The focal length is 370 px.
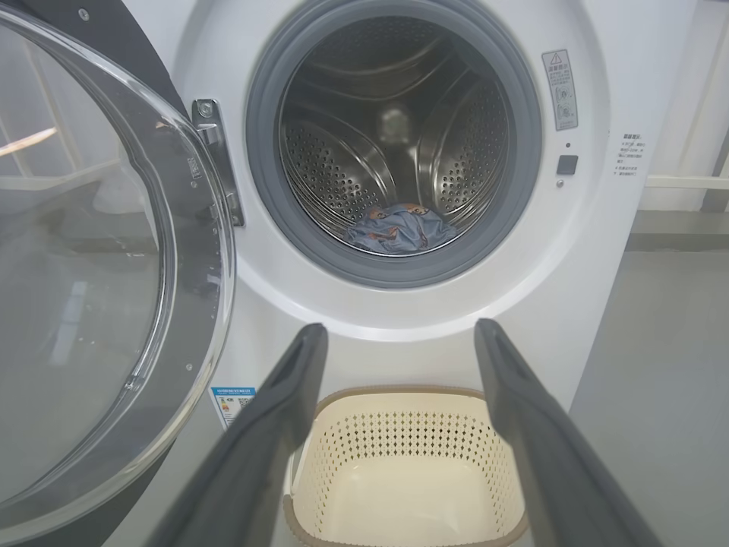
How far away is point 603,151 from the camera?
1.296ft

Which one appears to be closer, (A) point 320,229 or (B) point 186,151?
(B) point 186,151

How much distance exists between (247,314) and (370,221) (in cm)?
24.3

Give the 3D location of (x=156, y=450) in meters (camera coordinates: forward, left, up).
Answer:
(0.236, 0.122, -0.105)

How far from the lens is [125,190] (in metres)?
0.329

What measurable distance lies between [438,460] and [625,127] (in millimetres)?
541

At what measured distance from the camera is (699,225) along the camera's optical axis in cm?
123.3

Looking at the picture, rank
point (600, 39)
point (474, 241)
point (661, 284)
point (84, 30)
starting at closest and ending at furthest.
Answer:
point (84, 30), point (600, 39), point (474, 241), point (661, 284)

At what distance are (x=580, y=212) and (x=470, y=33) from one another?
24.7 centimetres

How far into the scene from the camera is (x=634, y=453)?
0.571 m

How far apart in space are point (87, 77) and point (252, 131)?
178mm

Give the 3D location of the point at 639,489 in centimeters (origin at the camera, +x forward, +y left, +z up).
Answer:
(51.6, -41.3, -32.9)

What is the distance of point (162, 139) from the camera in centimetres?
28.6

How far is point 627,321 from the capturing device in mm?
865

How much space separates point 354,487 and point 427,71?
2.400 ft

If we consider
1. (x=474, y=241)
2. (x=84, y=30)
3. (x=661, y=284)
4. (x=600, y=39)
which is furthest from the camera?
(x=661, y=284)

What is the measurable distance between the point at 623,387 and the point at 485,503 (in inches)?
15.15

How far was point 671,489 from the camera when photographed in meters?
0.513

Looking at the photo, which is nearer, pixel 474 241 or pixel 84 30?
pixel 84 30

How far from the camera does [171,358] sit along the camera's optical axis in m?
0.334

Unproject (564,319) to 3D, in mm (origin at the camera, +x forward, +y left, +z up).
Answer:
(504, -282, -66)

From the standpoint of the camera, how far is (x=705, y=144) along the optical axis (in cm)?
117.3

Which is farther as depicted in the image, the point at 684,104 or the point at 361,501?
the point at 684,104
